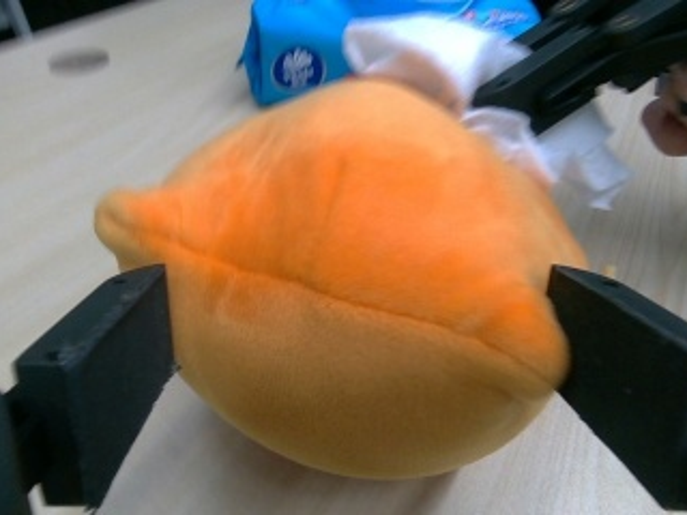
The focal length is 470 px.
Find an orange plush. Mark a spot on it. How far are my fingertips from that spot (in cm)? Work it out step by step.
Where the fingertips would meet: at (353, 288), depth ≈ 11.4 cm
Orange plush: at (355, 241), depth ≈ 9.9 cm
Ahead = object depth − fingertip depth = 9.9 − 11.4 = -1.5 cm
Right of the fingertips ≈ -0.1 cm
Down from the fingertips ≈ -1.1 cm
Total distance = √(ahead² + right² + down²) = √((-1.5)² + (-0.1)² + (-1.1)²) = 1.9 cm
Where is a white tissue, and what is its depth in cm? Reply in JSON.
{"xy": [428, 50], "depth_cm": 12.9}
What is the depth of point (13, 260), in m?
0.23
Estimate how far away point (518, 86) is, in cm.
13.8
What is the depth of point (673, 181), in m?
0.28
